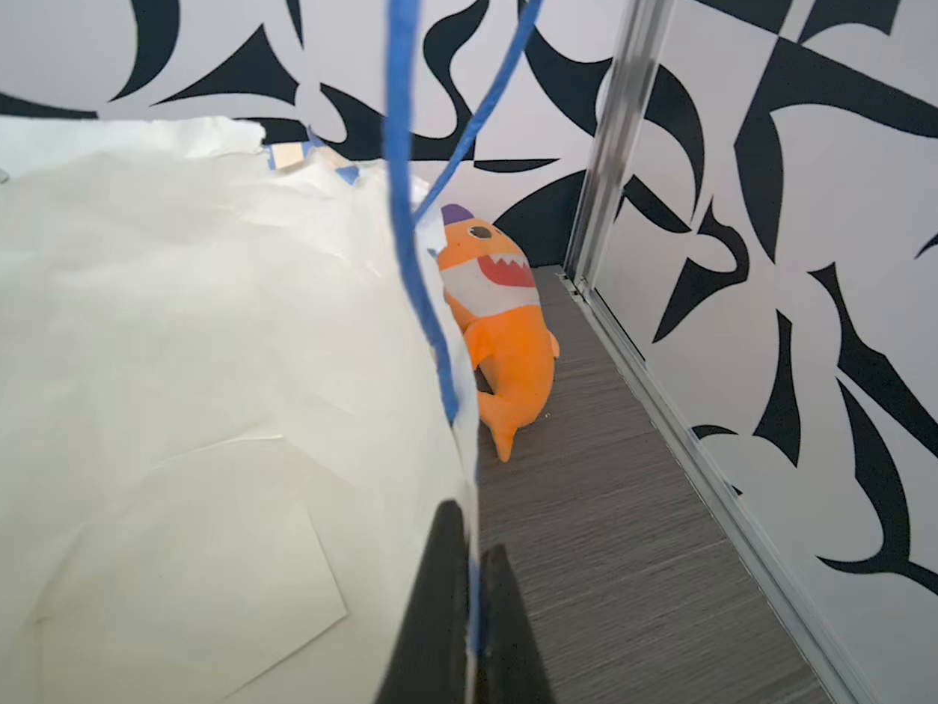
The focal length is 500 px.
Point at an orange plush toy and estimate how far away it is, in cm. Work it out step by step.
Position in the image: (490, 289)
Opposite edges: (471, 214), (530, 422)
Span in the image = √((530 − 471)² + (422 − 214)²) = 216 px
Real span ≈ 20.3 cm
Depth = focal length × real span / span in the image = 500 × 20.3 / 216 = 47.0 cm
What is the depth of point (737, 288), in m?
0.45
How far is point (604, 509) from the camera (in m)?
0.39
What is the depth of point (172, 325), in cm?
23.3
